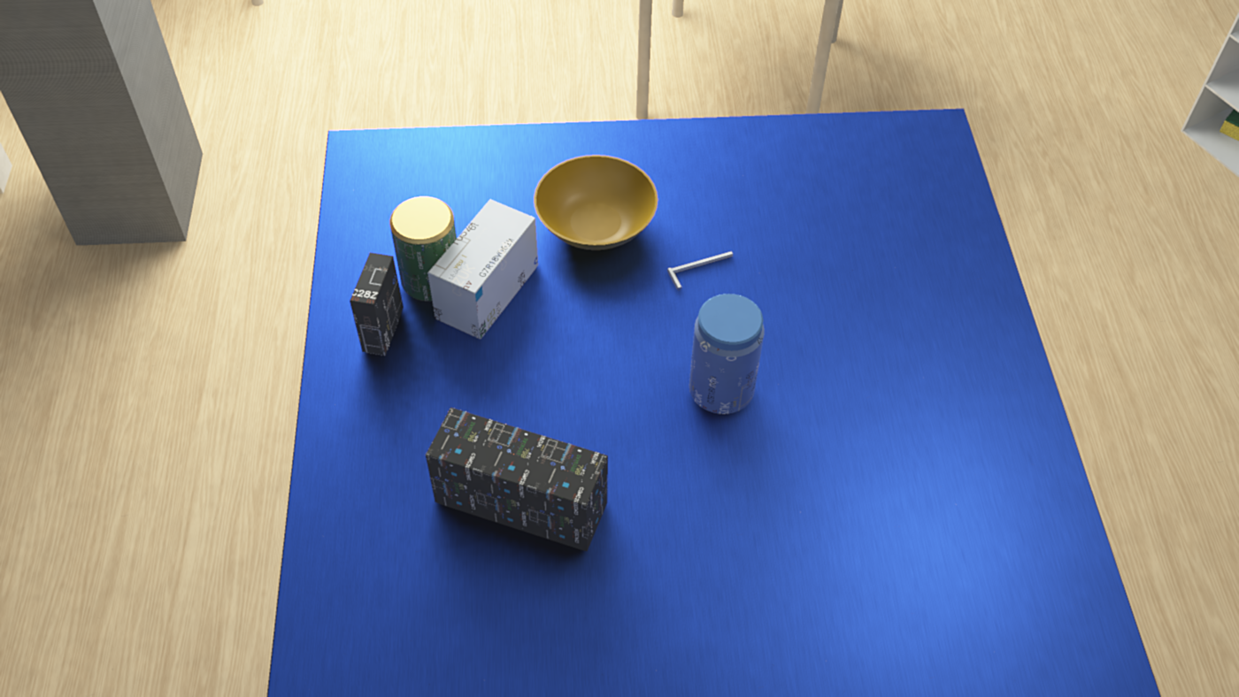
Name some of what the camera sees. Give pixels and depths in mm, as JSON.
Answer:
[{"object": "box", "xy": [484, 268], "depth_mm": 1442}]

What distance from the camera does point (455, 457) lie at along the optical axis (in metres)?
1.275

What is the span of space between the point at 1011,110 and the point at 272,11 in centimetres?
178.9

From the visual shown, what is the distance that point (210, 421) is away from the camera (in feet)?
7.808

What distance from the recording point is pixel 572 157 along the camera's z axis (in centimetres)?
167.2

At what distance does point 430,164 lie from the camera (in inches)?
65.38

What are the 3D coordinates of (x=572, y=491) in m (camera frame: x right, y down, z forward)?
(-0.047, 0.141, 1.253)

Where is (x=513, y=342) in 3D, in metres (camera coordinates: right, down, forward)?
(-0.124, -0.007, 1.485)

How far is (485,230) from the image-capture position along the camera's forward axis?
1.477 meters

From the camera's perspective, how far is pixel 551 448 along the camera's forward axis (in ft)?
4.212

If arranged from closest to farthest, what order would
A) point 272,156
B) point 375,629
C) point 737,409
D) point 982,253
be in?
point 375,629, point 737,409, point 982,253, point 272,156

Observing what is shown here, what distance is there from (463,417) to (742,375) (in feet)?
0.992

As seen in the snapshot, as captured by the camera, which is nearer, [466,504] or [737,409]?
[466,504]

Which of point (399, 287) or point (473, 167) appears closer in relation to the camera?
point (399, 287)

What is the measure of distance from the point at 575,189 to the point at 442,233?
23.8 centimetres

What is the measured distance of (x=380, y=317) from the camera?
142.7 cm

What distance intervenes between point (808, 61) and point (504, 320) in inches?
69.02

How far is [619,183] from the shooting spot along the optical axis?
63.62 inches
